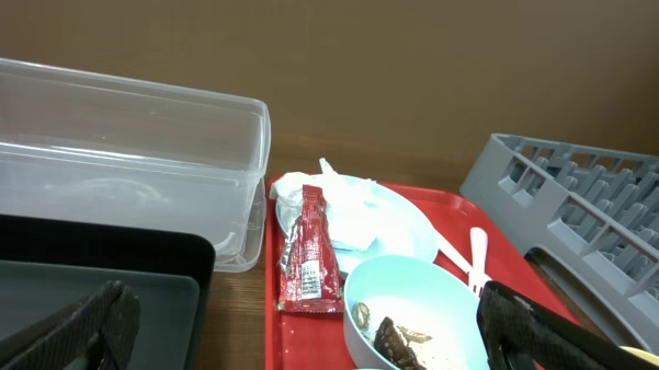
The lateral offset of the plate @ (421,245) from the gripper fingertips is 12.7 cm right.
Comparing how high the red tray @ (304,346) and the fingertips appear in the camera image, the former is lower.
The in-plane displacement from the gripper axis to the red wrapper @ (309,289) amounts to 0.1 cm right and 14.6 cm down.
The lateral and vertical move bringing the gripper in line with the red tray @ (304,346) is 0.3 cm left and 16.8 cm down.
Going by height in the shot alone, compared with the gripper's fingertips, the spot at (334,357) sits lower.
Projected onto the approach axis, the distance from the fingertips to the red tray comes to 11.7 cm.
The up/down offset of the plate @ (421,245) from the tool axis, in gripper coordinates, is 17.7 cm down.
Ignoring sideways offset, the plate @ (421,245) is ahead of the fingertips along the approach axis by 25.4 cm.
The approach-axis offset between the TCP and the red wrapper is 15.5 cm.
